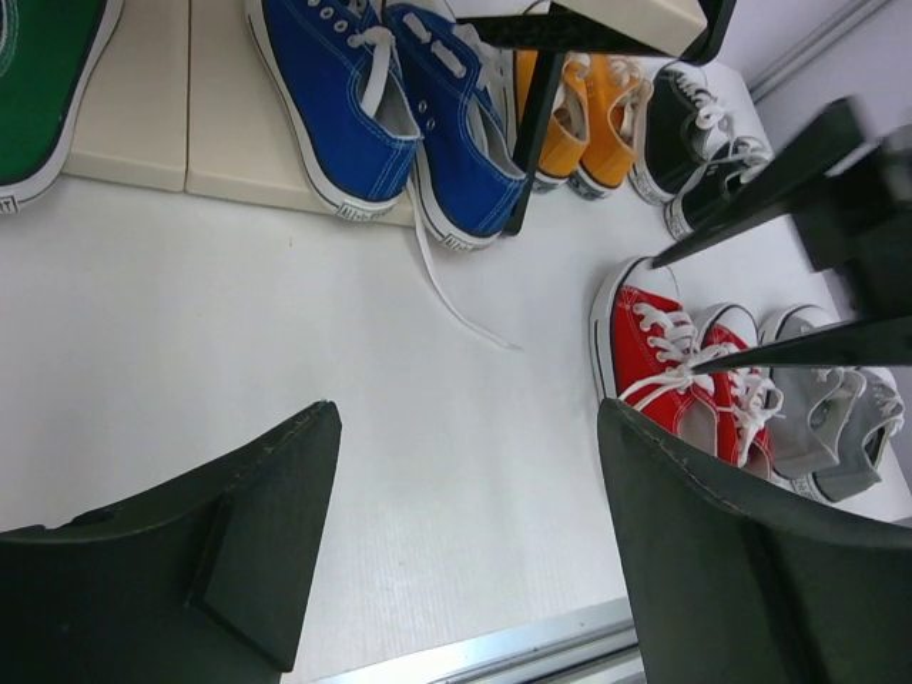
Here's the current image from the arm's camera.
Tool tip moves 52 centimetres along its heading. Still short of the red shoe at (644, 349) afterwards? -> no
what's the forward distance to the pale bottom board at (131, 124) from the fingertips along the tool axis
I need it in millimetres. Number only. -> 232
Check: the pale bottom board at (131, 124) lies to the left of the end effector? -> yes
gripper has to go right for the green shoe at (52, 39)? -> no
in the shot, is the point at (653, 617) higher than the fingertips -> no
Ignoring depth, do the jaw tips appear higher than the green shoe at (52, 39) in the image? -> no
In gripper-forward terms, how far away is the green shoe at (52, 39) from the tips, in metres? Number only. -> 0.224
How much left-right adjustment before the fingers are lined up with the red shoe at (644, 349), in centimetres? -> right 15.0
